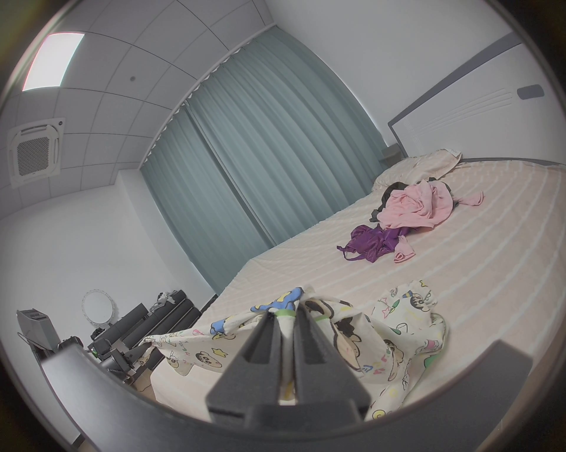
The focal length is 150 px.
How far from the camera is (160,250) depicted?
204.0 cm

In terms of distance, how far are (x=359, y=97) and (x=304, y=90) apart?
612mm

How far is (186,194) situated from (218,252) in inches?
40.14

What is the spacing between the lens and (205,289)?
2405 mm

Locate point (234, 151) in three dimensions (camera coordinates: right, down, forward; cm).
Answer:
(-59.2, -91.9, 171.3)

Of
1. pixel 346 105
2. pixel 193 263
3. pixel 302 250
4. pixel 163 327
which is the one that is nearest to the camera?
pixel 302 250

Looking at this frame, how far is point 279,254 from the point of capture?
1249 mm

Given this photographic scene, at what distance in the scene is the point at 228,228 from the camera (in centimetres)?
202.0

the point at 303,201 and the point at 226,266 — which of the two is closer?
the point at 303,201

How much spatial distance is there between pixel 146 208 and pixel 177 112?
167.4 cm

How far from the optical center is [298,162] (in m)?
1.592

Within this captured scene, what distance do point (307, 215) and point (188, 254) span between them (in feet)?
6.953

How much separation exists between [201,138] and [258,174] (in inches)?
39.91

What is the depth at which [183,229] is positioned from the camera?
2.250m

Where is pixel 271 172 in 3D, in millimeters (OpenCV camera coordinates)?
(-124, -622, 1689)

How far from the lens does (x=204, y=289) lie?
2.379 m

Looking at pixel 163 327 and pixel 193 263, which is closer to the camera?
pixel 163 327

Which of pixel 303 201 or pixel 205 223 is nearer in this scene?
pixel 303 201

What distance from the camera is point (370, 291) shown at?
0.379m

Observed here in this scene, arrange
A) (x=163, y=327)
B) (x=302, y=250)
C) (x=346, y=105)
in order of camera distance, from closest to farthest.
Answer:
(x=302, y=250) → (x=346, y=105) → (x=163, y=327)

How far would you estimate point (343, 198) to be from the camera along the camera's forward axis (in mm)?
1586

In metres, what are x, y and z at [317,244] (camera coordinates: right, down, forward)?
(0.223, 0.118, 0.944)

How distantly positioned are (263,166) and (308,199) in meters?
0.637
